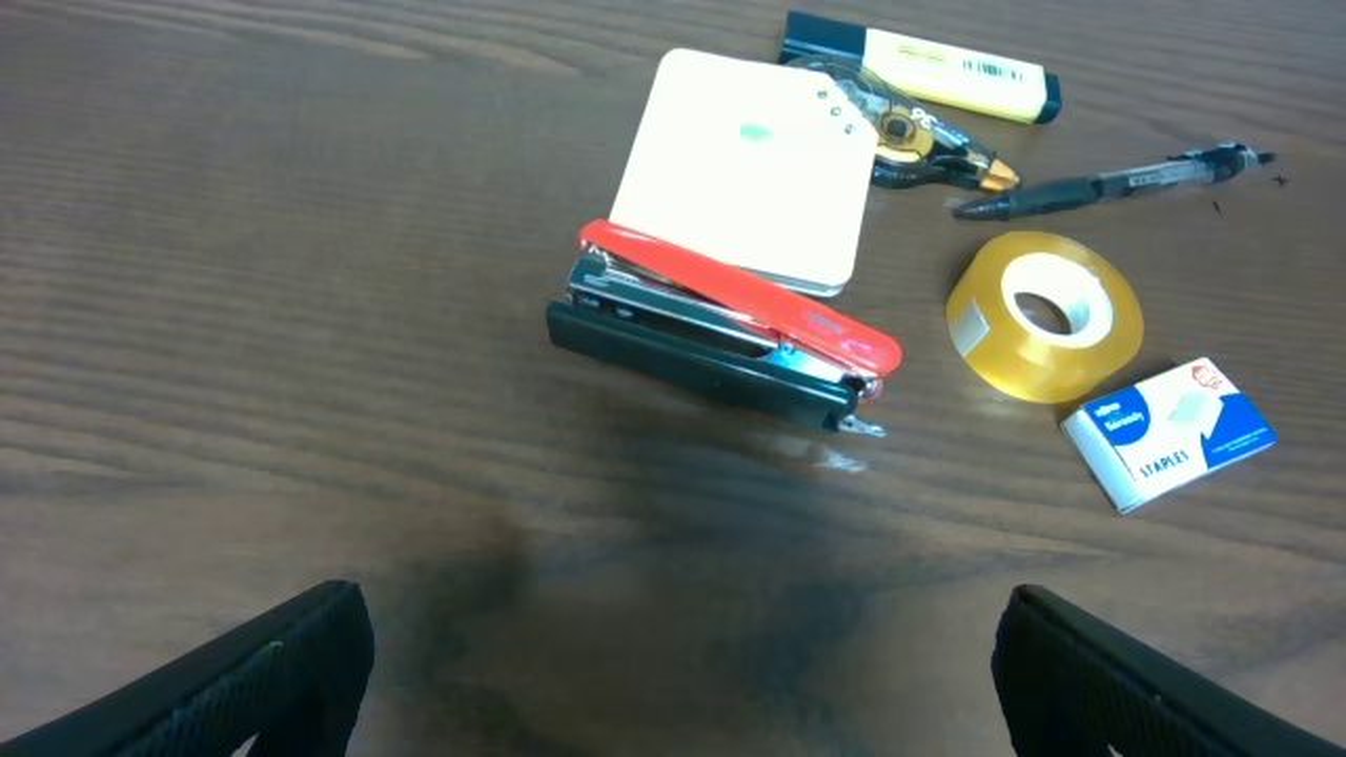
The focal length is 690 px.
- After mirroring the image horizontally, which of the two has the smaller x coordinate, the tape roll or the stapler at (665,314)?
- the tape roll
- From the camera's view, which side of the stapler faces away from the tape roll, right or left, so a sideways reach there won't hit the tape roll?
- left
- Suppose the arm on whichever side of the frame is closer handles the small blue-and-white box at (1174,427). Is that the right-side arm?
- yes
